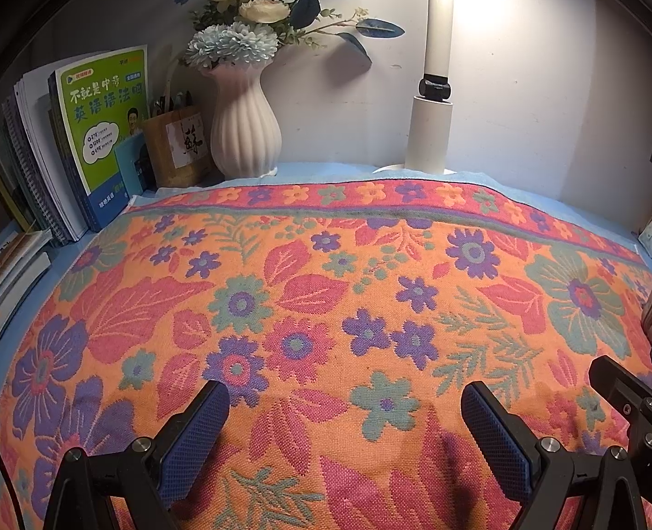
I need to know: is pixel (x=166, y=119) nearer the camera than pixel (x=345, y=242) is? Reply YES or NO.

NO

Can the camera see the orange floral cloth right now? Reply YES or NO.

YES

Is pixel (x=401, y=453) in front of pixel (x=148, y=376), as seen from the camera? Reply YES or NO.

YES

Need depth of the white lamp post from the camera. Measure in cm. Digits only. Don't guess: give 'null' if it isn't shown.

26.4

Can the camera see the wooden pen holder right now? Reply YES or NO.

YES

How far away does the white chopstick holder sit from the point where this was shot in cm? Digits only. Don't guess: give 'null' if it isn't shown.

null

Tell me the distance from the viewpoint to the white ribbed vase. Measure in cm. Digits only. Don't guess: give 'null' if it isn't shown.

29.4

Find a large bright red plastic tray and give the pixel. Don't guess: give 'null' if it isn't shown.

null

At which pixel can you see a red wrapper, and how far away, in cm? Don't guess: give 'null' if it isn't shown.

null

